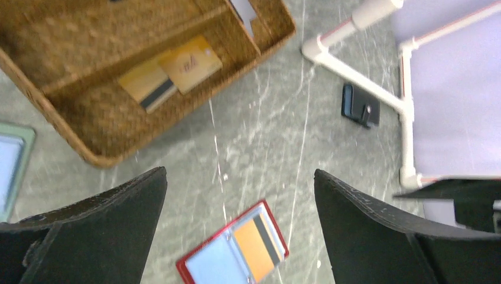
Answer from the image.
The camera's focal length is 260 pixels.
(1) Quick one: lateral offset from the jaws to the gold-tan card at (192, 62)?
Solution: left by 3.1in
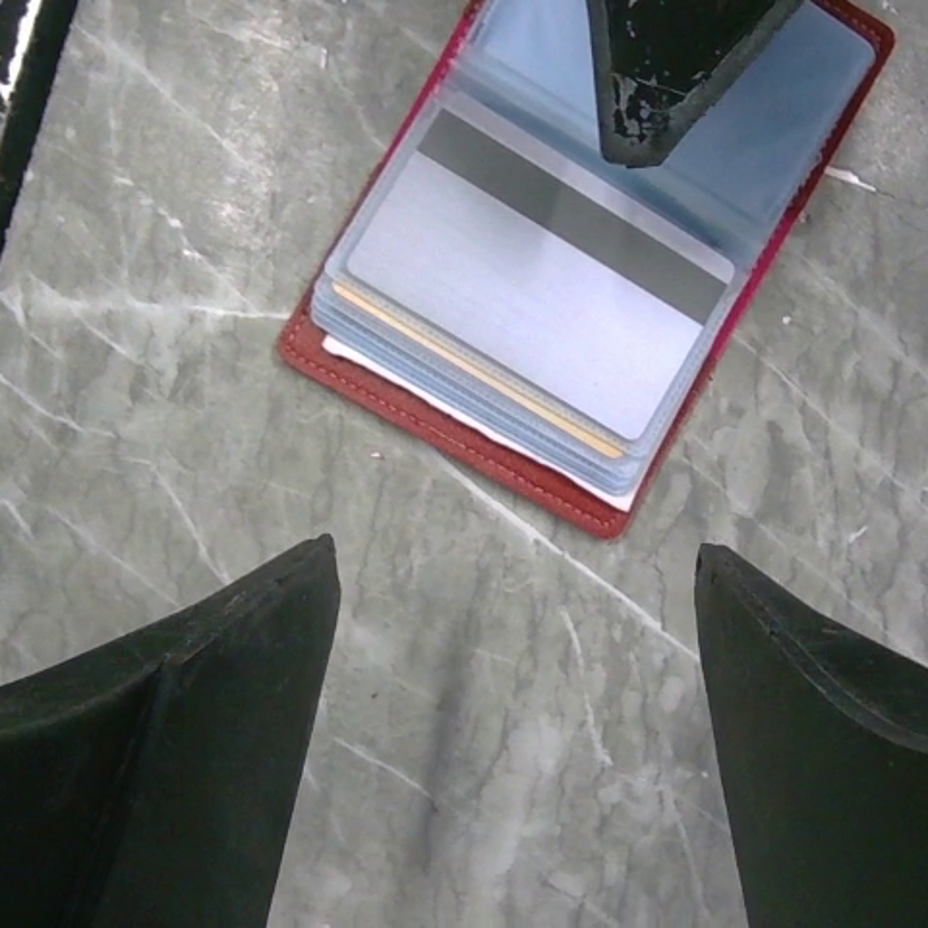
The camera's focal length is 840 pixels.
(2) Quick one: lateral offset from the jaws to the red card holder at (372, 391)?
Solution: left by 1.5in
